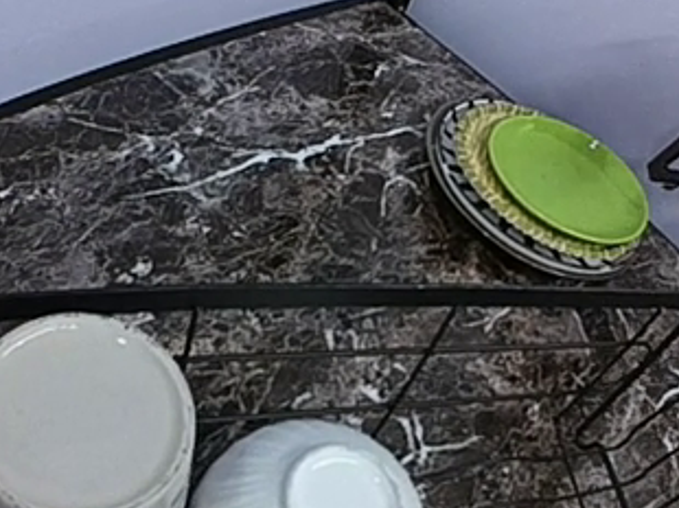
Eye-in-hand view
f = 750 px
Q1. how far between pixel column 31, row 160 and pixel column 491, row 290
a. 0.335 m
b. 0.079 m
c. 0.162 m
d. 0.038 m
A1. a

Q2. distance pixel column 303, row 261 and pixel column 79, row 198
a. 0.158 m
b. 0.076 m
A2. a

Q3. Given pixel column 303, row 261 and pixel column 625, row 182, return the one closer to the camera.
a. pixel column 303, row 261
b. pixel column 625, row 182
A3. a

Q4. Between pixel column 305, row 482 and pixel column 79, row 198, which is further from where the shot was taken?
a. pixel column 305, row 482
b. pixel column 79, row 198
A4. b

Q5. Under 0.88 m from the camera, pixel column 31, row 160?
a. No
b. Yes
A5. b

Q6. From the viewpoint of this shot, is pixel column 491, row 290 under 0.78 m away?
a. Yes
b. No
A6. a

